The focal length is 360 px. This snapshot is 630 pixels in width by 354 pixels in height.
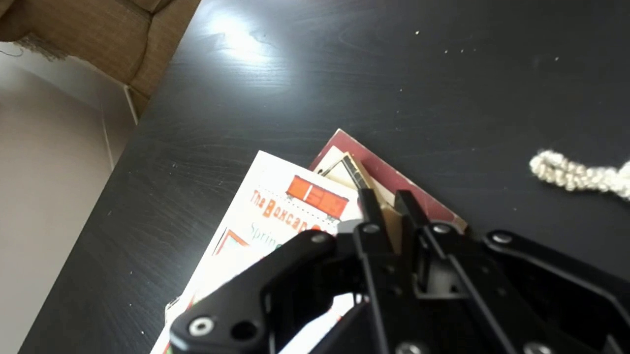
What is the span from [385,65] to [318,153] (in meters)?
0.080

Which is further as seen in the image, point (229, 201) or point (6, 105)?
point (6, 105)

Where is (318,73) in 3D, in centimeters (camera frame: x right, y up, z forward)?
(0.1, 8.8, 30.5)

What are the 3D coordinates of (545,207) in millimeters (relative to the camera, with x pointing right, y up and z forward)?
(106, -13, 167)

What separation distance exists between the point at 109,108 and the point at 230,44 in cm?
145.5

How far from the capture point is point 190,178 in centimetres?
36.6

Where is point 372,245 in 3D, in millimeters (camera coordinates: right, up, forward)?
(18, -22, 117)

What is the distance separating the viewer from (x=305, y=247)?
4.53 inches

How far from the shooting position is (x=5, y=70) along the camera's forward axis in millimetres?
1221

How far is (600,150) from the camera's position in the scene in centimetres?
16.2

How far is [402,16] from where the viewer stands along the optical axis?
0.269 meters

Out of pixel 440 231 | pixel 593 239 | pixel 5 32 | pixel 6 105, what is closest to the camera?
pixel 440 231

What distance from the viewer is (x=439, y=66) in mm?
232

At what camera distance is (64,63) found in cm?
162.8

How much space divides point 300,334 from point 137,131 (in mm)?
464

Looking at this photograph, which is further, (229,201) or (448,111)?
(229,201)

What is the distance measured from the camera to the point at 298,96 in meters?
0.310

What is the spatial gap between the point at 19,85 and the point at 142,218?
1214mm

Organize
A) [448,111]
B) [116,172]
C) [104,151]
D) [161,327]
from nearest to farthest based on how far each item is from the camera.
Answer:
1. [448,111]
2. [161,327]
3. [116,172]
4. [104,151]

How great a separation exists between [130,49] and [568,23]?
1139mm

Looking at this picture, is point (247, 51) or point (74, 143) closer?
point (247, 51)

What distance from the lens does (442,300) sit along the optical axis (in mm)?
96

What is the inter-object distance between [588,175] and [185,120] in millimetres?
385
